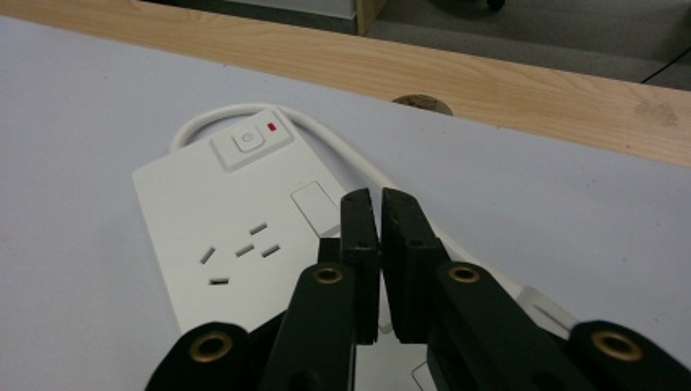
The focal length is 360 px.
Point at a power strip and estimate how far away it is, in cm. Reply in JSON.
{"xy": [240, 194], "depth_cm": 16.4}
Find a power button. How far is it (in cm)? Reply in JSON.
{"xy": [248, 137], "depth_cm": 18.2}
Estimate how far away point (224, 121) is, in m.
0.231
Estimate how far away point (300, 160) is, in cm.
17.3
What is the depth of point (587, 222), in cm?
16.8
